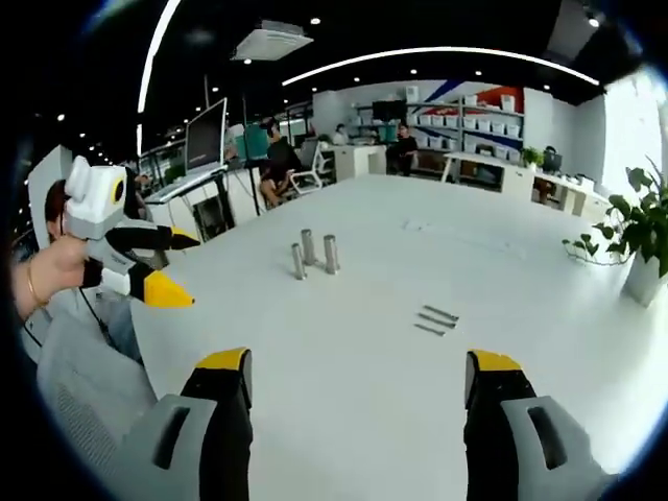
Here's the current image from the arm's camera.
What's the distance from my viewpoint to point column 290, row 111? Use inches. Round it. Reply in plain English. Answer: From where the picture was taken, point column 290, row 111 is about 192 in away.
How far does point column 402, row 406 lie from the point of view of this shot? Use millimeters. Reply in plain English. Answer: Point column 402, row 406 appears at a camera distance of 181 mm.
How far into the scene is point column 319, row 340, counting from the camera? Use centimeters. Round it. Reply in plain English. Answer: Along the camera's viewing axis, point column 319, row 340 is 28 cm out.
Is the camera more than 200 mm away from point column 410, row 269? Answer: yes
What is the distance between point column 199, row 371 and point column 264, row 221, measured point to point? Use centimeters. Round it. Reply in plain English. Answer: As the crow flies, point column 199, row 371 to point column 264, row 221 is 79 cm.
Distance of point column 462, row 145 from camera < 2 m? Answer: no
